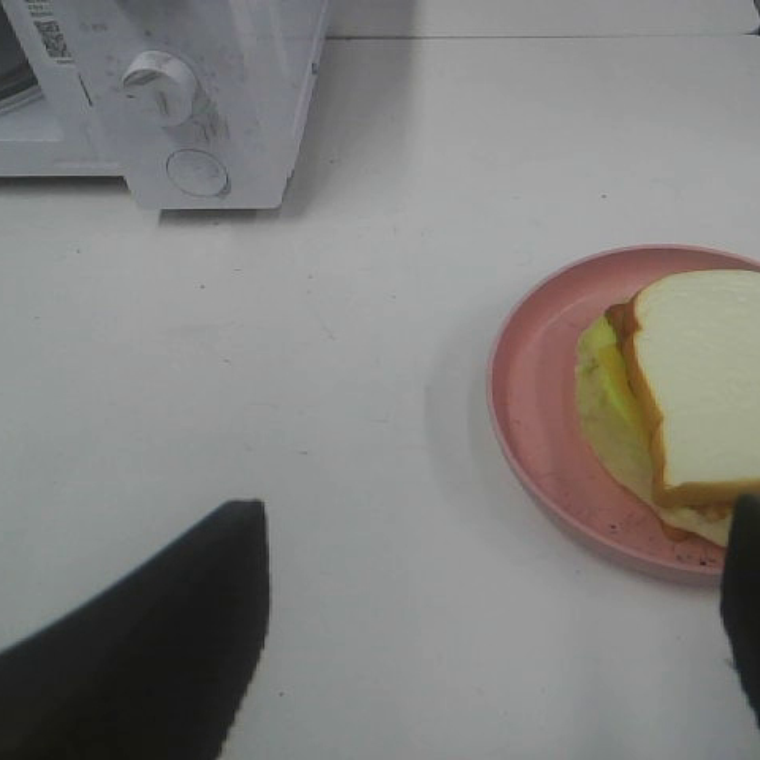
Q1. you're the gripper. is the pink plate @ 539,410 less than 10 cm from your fingertips?
A1. no

Q2. fingertips to the sandwich @ 752,390 under 70 cm?
A2. yes

